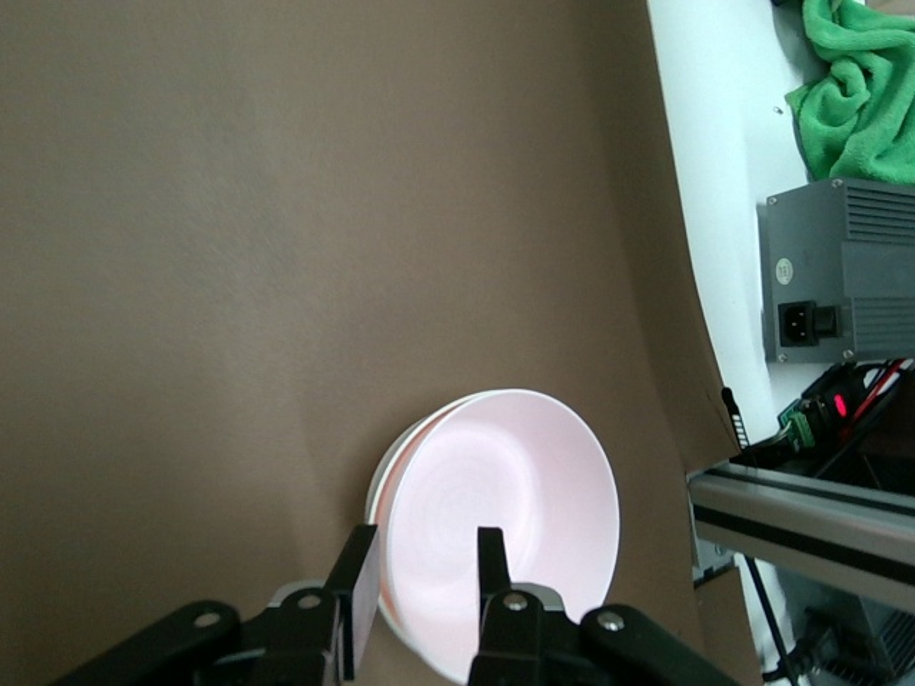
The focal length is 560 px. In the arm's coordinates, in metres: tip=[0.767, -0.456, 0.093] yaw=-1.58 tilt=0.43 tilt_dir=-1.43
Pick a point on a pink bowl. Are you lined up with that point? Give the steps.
Pink bowl: pixel (501, 515)
Going straight down, the gripper lands at: (381, 512)
Error right in the image: about 0.068 m
Error up in the image: about -0.020 m
Image right, in the arm's axes = (cos(yaw), sin(yaw)) = (cos(-1.58), sin(-1.58)) = (-0.009, -1.000)
Image up, in the arm's axes = (-sin(yaw), cos(yaw)) = (1.000, -0.009)
Move = error right * image right + error up * image up = 0.068 * (-0.009, -1.000) + (-0.020) * (1.000, -0.009) = (-0.021, -0.068) m
Goal = tip + move = (0.767, -0.456) + (-0.021, -0.068) = (0.746, -0.524) m
Distance to move = sqrt((-0.021)^2 + (-0.068)^2) = 0.071 m
Lined up (within 0.02 m)? 0.071 >= 0.02, so no
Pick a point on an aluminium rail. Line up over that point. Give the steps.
Aluminium rail: pixel (801, 522)
Going straight down, the gripper lands at: (381, 512)
Error right in the image: about 0.203 m
Error up in the image: about -0.028 m
Image right, in the arm's axes = (cos(yaw), sin(yaw)) = (cos(-1.58), sin(-1.58)) = (-0.009, -1.000)
Image up, in the arm's axes = (-sin(yaw), cos(yaw)) = (1.000, -0.009)
Move = error right * image right + error up * image up = 0.203 * (-0.009, -1.000) + (-0.028) * (1.000, -0.009) = (-0.030, -0.203) m
Goal = tip + move = (0.767, -0.456) + (-0.030, -0.203) = (0.737, -0.659) m
Distance to move = sqrt((-0.030)^2 + (-0.203)^2) = 0.205 m
Already lined up (within 0.02 m)? 0.205 >= 0.02, so no
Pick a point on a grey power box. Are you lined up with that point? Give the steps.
Grey power box: pixel (844, 272)
Going straight down, the gripper lands at: (381, 512)
Error right in the image: about 0.303 m
Error up in the image: about 0.102 m
Image right, in the arm's axes = (cos(yaw), sin(yaw)) = (cos(-1.58), sin(-1.58)) = (-0.009, -1.000)
Image up, in the arm's axes = (-sin(yaw), cos(yaw)) = (1.000, -0.009)
Move = error right * image right + error up * image up = 0.303 * (-0.009, -1.000) + 0.102 * (1.000, -0.009) = (0.099, -0.304) m
Goal = tip + move = (0.767, -0.456) + (0.099, -0.304) = (0.866, -0.760) m
Distance to move = sqrt(0.099^2 + (-0.304)^2) = 0.320 m
Lined up (within 0.02 m)? 0.320 >= 0.02, so no
